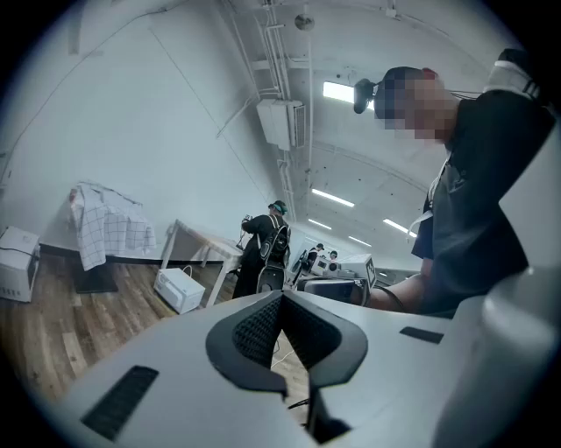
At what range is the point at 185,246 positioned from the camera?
1886mm

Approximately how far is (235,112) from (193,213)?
1732 millimetres

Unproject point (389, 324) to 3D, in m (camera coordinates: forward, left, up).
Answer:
(0.045, -0.053, -0.049)

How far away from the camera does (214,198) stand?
2.11m

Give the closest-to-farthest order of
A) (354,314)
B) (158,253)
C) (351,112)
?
1. (354,314)
2. (158,253)
3. (351,112)

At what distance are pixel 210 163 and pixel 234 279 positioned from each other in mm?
2166

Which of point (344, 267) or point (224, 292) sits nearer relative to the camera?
point (344, 267)

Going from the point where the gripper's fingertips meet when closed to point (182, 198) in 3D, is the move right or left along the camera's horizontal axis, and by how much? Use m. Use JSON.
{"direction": "left", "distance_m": 1.347}

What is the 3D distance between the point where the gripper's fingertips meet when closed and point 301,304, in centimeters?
2.7

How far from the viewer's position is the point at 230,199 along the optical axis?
251.1 cm

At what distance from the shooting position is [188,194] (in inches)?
63.85

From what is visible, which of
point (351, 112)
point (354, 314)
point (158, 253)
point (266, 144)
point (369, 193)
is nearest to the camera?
point (354, 314)

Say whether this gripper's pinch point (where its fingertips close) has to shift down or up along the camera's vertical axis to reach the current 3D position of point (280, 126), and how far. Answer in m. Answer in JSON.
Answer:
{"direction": "up", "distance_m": 1.774}

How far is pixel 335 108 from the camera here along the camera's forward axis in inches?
68.99

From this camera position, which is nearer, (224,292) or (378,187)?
(224,292)

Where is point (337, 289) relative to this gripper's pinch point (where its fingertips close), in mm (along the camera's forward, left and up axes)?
(80, -81, -48)

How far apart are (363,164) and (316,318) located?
3.71 meters

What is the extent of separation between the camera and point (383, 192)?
3.25m

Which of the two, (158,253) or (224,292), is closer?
(158,253)

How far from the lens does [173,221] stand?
1.54 meters

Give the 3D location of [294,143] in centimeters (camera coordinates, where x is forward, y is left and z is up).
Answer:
(230.6, -27.1, 158.0)

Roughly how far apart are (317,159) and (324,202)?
2.56 metres

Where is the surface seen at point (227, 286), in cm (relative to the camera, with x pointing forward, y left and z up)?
(210.0, 92.9, -106.5)

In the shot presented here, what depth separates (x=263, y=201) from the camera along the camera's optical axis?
3.90 meters

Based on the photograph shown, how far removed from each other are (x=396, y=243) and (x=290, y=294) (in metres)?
7.72

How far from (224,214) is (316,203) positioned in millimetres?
4604

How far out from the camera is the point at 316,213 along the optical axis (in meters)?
6.42
